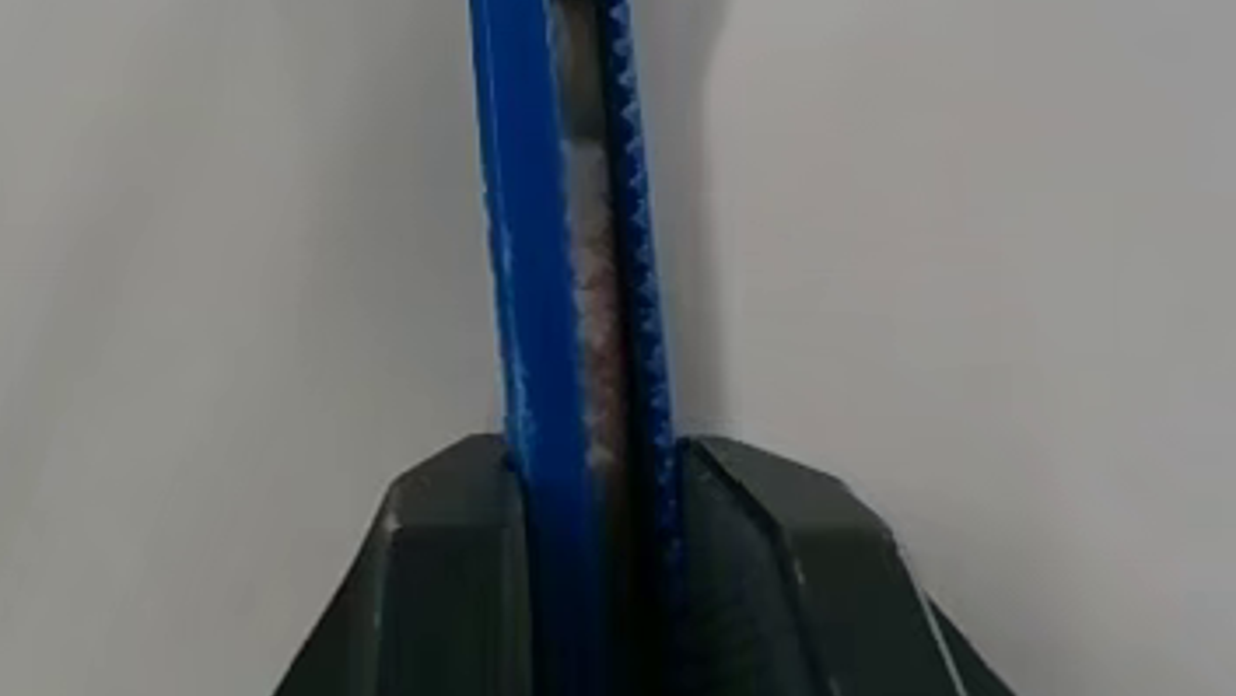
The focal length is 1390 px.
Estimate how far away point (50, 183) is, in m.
0.109
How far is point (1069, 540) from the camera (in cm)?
10.0
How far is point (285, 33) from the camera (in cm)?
11.1
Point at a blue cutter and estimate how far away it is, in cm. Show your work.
Location: (558, 152)
Edges: (500, 312), (660, 295)
Size in the image = sqrt((660 - 500)**2 + (312 - 295)**2) = 161 px
True size ~ 1.2 cm
Distance = focal length * true size / size in the image = 1390 * 1.2 / 161 = 10.4 cm
